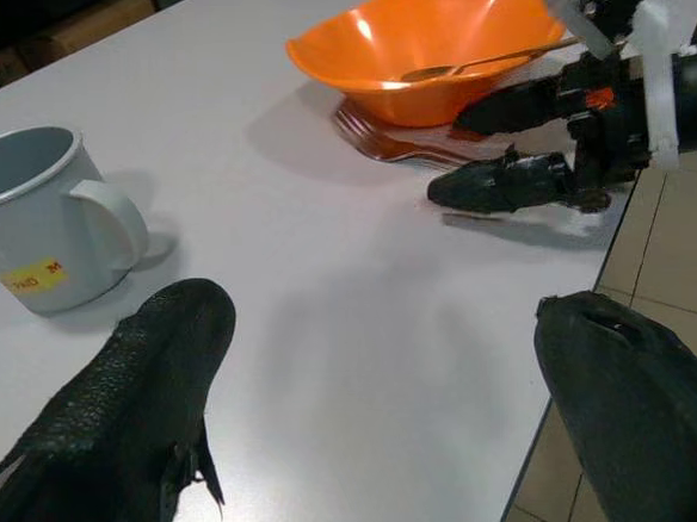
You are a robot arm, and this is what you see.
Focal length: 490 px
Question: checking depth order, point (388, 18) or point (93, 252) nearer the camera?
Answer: Point (93, 252)

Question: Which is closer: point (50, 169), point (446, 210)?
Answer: Point (50, 169)

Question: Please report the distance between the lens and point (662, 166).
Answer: 0.207 m

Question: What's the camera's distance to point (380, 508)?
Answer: 0.177 m

